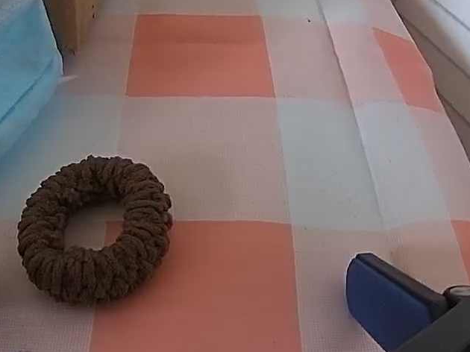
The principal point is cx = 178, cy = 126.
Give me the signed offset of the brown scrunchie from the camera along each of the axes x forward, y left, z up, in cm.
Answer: [13.8, 2.5, -3.7]
